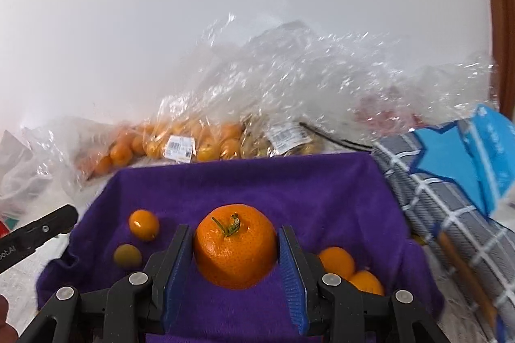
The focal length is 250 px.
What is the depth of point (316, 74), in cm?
33.8
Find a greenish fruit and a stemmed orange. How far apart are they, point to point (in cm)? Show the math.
Greenish fruit: pixel (128, 255), depth ≈ 21.5 cm
Stemmed orange: pixel (235, 246), depth ≈ 10.3 cm
Offset across the image ≈ 11.5 cm
Depth offset = 21.5 - 10.3 = 11.2 cm
Straight-line distance = √(offset across the image² + depth offset²) = √(11.5² + 11.2²) = 16.1 cm
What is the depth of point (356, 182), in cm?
23.8
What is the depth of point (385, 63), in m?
0.308
